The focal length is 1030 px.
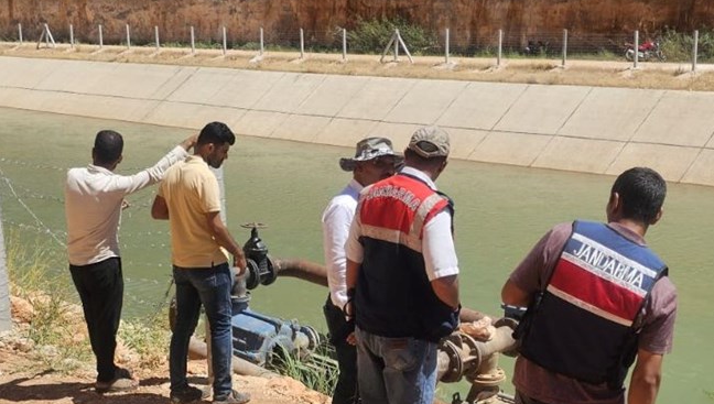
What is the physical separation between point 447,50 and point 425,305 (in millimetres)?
24411

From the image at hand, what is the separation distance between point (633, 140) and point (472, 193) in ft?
13.0

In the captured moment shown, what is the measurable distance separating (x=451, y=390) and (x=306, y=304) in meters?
3.28

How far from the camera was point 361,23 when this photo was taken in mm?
36789

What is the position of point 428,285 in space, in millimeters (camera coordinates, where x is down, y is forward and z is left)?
(377, 4627, -320)

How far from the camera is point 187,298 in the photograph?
649cm

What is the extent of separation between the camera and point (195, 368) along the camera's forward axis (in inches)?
319

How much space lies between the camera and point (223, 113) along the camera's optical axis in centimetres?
2854

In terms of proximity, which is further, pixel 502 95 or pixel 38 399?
pixel 502 95

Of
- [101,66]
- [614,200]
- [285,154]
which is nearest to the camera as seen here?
[614,200]

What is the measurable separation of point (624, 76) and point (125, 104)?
1527 cm

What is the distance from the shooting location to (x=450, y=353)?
235 inches

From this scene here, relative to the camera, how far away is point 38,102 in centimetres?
3409

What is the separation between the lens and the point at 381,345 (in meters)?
4.73

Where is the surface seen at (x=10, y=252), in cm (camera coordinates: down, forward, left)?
(58, 1171, 396)

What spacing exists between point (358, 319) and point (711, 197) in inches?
576

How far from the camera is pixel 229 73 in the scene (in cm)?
3087

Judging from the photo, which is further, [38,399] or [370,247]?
[38,399]

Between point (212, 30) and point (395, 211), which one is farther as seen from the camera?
point (212, 30)

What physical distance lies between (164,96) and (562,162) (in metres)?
14.4

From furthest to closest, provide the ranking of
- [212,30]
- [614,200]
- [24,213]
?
[212,30] > [24,213] > [614,200]

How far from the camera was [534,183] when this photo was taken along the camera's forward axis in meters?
19.6

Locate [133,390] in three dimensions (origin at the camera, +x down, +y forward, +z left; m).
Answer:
(1.30, 7.04, 1.55)
